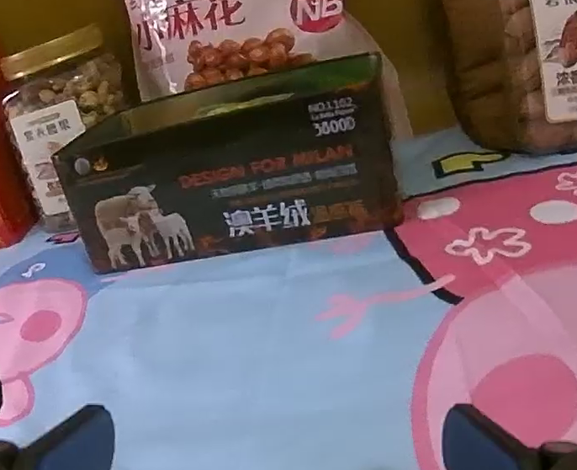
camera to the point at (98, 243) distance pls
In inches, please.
15.1 in from the camera.
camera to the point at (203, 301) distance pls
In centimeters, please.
Its depth is about 32.5 cm.
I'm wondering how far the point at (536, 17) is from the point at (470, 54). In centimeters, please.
Roughly 16.2 cm in a straight line.
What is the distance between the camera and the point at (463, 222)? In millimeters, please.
Depth: 332 mm.
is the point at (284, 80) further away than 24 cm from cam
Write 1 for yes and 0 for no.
1
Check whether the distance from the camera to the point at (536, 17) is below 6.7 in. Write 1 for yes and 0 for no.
0
